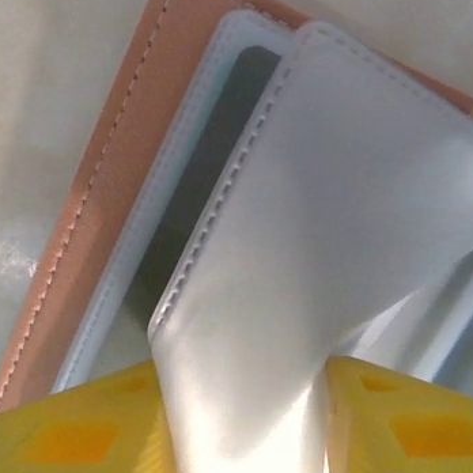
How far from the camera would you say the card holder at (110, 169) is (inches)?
3.9 inches
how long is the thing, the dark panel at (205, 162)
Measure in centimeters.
5.4 centimeters
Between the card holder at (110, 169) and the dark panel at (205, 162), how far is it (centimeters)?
1.9 centimeters
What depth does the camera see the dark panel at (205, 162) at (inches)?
3.7 inches
